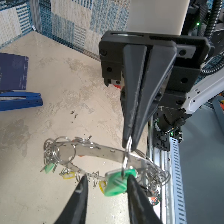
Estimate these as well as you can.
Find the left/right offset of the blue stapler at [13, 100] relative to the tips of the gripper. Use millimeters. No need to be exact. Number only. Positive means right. -293
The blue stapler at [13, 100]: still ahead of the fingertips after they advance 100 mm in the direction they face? Yes
